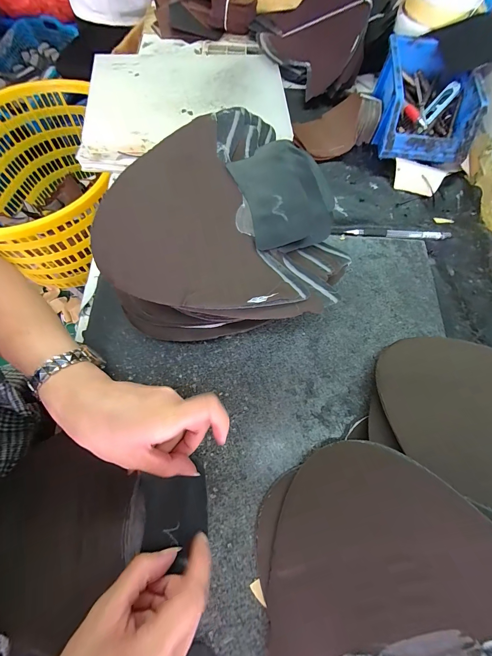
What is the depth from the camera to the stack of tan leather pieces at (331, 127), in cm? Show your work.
Edge pixels: (298, 144), (381, 101)
Physical size parallel to the image plane: about 14.0 cm
Size in pixels = sqrt((381 - 298)^2 + (144 - 101)^2) = 93 px
Focal length: about 280 px
Distance = focal length * physical size / size in pixels = 280 * 14.0 / 93 = 42.2 cm
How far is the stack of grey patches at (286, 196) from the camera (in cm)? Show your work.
Edge pixels: (266, 144), (304, 248)
Physical size parallel to the image plane: about 10.4 cm
Size in pixels = sqrt((304 - 266)^2 + (248 - 144)^2) = 111 px
Distance = focal length * physical size / size in pixels = 280 * 10.4 / 111 = 26.2 cm
